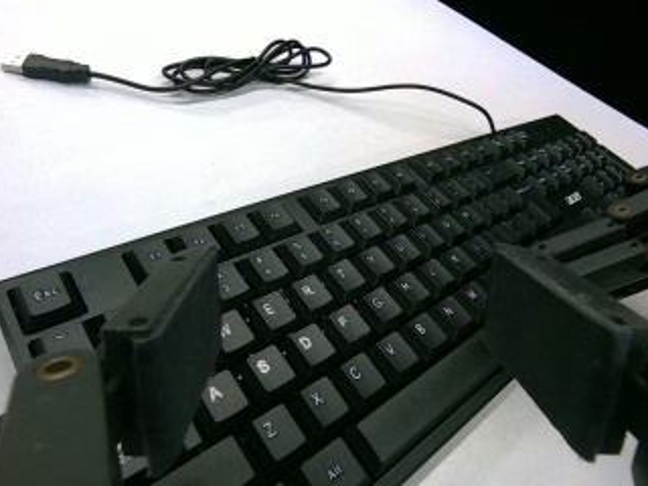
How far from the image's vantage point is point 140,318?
0.071m

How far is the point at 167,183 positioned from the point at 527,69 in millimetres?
464

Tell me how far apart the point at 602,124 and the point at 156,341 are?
522mm

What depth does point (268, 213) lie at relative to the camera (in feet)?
0.653

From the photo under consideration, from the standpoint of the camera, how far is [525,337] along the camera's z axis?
0.088m

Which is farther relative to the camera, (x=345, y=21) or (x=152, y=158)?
(x=345, y=21)

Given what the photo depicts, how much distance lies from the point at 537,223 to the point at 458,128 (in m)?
0.132

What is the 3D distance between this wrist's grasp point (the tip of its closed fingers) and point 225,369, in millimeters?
67

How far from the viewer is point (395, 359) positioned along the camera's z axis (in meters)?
0.168

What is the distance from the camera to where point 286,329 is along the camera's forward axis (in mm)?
166

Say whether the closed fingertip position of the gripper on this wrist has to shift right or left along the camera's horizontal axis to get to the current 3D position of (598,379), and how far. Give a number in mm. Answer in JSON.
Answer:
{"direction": "right", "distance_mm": 35}

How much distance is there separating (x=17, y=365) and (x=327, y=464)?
0.100 m

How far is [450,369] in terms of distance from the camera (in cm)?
17.5

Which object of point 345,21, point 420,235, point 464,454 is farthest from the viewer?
point 345,21

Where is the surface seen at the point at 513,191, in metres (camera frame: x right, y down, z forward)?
(0.118, -0.032, 0.275)

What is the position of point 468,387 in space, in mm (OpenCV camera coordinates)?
(57, 57, 172)

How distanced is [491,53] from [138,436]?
1.858 feet

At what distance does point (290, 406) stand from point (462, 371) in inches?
2.85

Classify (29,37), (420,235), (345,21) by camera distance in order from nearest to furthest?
(420,235), (29,37), (345,21)

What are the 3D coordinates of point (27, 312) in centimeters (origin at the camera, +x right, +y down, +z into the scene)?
(-9.6, 2.3, 14.0)

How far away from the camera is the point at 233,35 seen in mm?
364

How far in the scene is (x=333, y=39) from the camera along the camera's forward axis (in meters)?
0.415

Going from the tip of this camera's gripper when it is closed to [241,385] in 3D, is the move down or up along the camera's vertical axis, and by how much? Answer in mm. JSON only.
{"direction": "down", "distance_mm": 41}

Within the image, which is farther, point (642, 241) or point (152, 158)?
point (152, 158)

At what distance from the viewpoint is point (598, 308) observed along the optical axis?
0.072 metres

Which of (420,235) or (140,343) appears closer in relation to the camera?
(140,343)

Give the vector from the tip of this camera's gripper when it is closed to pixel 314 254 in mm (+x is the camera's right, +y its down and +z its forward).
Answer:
(-13, -3, 77)
